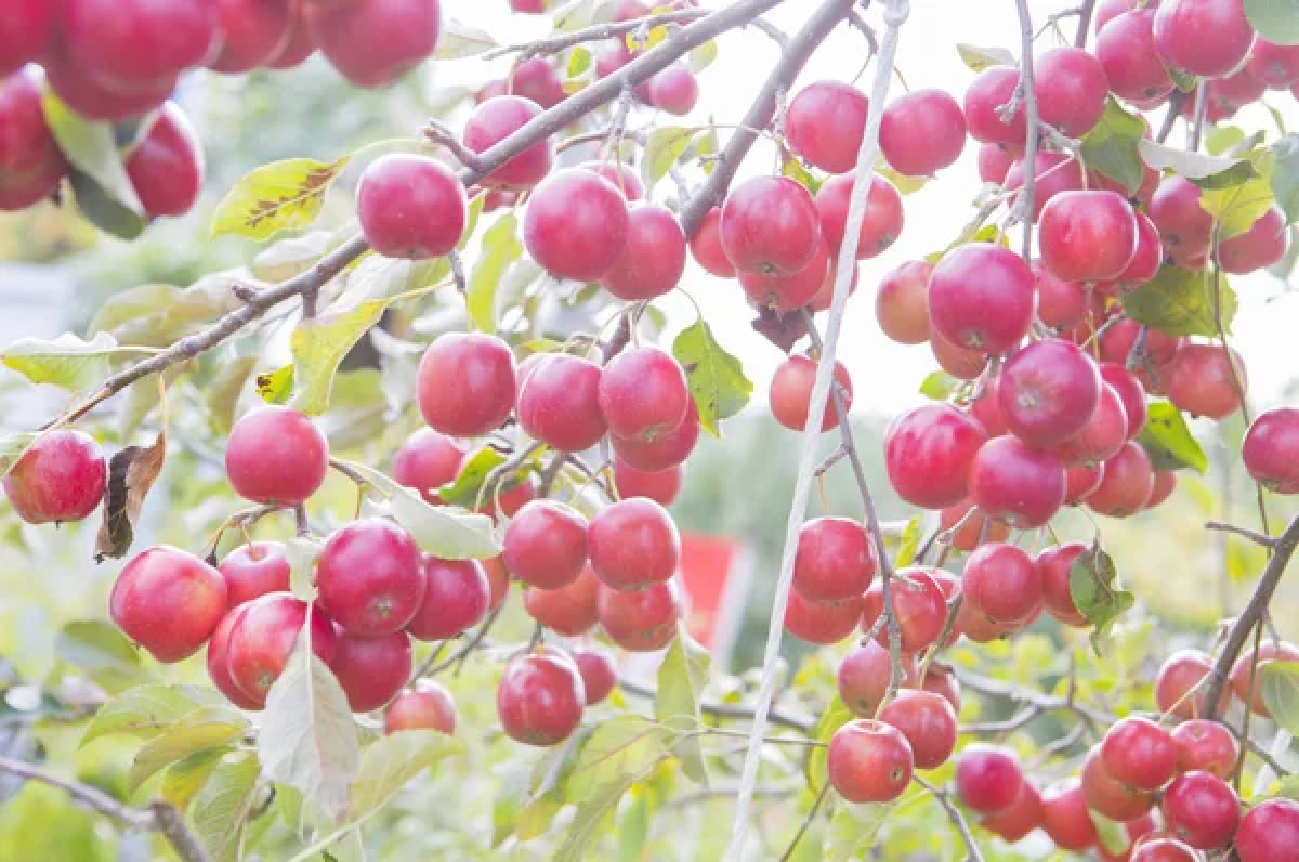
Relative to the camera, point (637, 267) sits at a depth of 754 millimetres.
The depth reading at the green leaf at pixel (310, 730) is 669 millimetres.
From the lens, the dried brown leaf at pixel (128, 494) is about 723 millimetres away.
